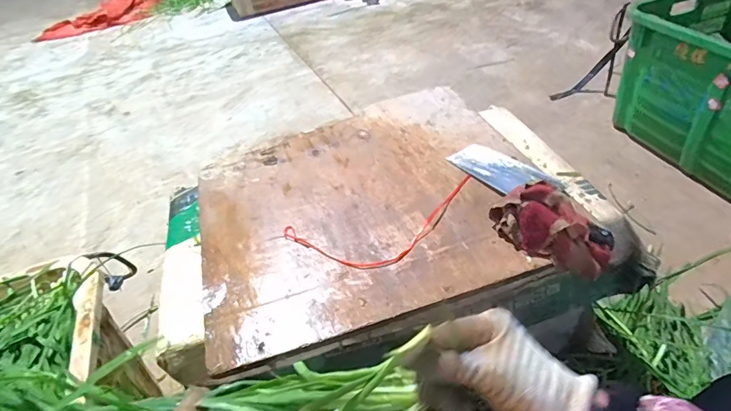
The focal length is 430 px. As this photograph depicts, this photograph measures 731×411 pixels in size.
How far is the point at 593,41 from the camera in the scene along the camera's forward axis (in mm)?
2056

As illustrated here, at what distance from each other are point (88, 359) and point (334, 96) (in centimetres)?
145.7

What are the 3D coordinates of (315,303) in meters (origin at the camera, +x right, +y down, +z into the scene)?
(-0.060, 0.119, 0.524)

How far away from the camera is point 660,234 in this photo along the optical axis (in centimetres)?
107.9

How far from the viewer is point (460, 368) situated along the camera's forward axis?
339 millimetres

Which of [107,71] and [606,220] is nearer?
[606,220]

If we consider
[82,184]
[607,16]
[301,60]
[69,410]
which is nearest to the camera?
[69,410]

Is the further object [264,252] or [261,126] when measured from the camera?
[261,126]

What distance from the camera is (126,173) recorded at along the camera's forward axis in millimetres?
1539

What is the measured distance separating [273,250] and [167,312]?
0.150 meters

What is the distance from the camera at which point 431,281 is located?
535mm

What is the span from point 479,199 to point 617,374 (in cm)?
43.1

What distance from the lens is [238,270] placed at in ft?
1.892

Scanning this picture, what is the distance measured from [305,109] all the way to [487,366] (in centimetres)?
155.7

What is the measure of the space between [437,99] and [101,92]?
1958 millimetres

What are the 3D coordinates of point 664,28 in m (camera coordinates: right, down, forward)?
(0.790, -0.467, 1.141)

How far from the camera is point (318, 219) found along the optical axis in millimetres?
639

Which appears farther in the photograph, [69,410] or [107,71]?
[107,71]

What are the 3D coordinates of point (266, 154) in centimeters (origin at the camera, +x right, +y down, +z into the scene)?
(-18.1, -9.4, 79.1)

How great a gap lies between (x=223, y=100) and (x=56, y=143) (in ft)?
2.280

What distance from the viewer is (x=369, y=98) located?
1.789 m

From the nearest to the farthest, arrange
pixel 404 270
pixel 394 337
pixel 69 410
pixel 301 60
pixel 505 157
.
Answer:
1. pixel 69 410
2. pixel 404 270
3. pixel 394 337
4. pixel 505 157
5. pixel 301 60

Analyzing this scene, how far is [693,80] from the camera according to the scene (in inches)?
44.46
